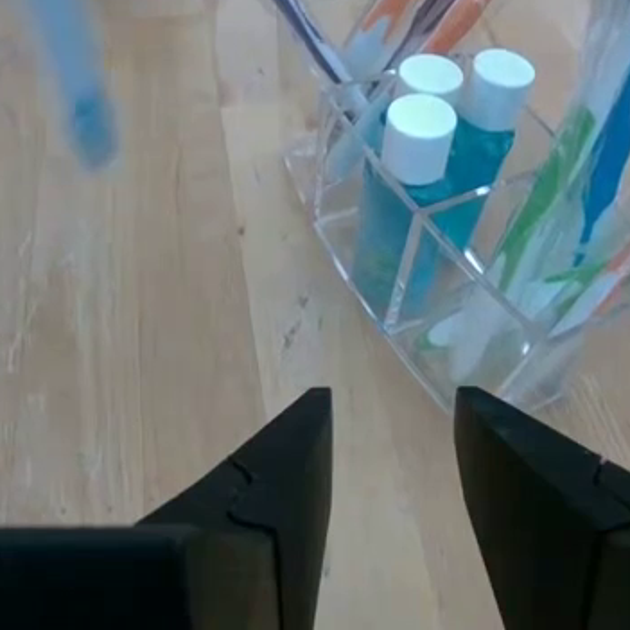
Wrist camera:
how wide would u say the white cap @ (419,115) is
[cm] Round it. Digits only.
2
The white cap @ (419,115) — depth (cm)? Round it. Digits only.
18
